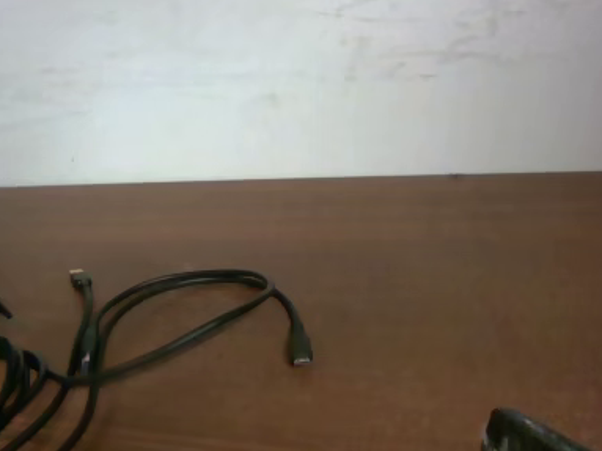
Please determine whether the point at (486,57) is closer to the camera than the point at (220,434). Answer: no
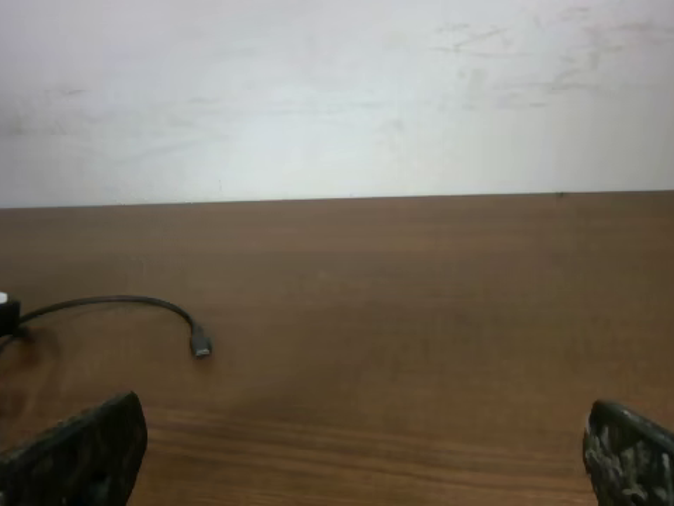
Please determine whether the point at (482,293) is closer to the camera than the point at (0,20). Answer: yes
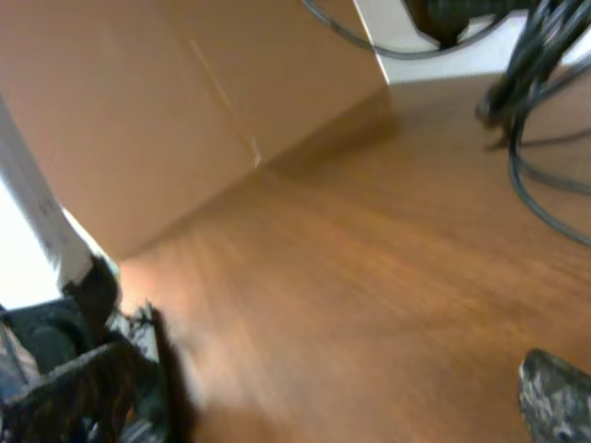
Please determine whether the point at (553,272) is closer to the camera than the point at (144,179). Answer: yes
